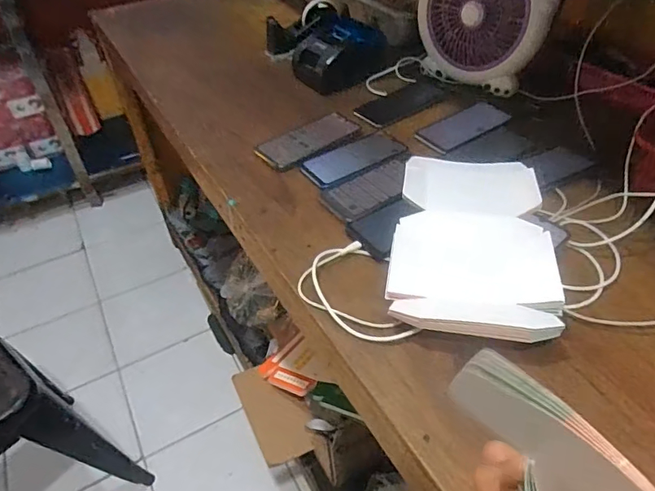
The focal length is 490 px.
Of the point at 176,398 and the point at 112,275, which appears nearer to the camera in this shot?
the point at 176,398

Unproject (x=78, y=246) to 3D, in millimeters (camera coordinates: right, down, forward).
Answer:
(-818, 4, 1639)

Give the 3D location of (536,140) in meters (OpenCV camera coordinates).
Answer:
(0.320, -0.161, 0.730)

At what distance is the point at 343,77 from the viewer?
0.872m

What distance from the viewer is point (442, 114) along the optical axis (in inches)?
31.31

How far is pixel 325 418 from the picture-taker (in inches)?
33.53

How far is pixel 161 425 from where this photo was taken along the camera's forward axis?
1.287 meters

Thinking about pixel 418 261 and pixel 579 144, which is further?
pixel 579 144

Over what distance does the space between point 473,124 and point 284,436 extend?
2.034ft

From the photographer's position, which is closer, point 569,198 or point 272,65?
point 569,198

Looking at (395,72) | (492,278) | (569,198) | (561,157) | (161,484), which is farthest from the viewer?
(161,484)

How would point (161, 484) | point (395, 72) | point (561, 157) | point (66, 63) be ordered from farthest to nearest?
point (66, 63), point (161, 484), point (395, 72), point (561, 157)

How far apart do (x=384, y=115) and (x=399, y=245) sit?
31.5 cm

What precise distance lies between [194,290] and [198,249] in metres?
0.196

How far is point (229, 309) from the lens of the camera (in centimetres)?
126.4

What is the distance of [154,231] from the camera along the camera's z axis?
5.705ft

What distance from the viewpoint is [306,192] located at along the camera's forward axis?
0.681 meters

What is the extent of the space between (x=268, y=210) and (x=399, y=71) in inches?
16.96

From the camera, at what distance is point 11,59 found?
4.847 feet

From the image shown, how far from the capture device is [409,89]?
0.863 meters

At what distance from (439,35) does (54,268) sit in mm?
1390

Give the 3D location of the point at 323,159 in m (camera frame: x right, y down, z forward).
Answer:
(-0.005, -0.128, 0.723)

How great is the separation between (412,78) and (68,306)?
122.9cm
